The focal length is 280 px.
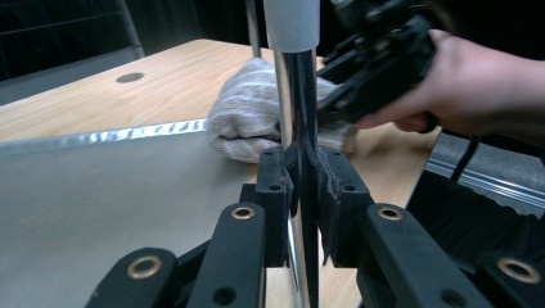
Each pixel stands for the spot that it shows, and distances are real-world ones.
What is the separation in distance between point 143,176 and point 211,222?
0.346ft

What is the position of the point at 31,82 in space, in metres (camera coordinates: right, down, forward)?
(-1.188, -0.353, 1.362)

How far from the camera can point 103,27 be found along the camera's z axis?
157.9cm

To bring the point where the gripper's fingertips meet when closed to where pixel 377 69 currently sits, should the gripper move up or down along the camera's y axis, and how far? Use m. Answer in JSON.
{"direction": "up", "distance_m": 0.068}

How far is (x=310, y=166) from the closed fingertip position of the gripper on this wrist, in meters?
0.021

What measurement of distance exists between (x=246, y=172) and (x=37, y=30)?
6.080 feet

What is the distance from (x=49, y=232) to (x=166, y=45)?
194.1cm

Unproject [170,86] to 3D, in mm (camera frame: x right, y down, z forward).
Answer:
(-176, -117, 478)

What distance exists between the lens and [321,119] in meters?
0.236

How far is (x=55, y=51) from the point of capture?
5.171ft

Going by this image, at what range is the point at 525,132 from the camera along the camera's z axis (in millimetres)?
239

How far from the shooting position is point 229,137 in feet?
0.804

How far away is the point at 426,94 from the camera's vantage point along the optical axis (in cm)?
20.9

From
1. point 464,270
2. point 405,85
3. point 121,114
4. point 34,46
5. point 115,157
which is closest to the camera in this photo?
point 464,270

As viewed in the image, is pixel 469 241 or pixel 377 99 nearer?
pixel 377 99

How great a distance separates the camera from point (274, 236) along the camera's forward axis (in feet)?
0.264

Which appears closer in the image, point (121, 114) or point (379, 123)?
point (379, 123)

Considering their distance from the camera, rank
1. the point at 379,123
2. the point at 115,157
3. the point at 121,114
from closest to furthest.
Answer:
the point at 379,123 → the point at 115,157 → the point at 121,114

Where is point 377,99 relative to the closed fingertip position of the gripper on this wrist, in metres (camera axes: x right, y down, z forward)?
(0.068, -0.049, 0.095)

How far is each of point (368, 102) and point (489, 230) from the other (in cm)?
19.1

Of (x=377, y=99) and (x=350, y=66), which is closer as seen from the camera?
(x=377, y=99)

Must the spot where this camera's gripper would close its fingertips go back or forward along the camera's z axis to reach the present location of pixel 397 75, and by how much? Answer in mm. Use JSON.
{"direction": "forward", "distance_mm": 85}

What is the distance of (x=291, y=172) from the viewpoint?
94 millimetres

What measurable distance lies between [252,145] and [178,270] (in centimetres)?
18.5

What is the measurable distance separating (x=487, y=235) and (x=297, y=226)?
0.266 m

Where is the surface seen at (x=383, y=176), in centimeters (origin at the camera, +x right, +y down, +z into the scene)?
(10.7, 2.1, 26.9)

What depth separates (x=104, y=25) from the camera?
5.167 feet
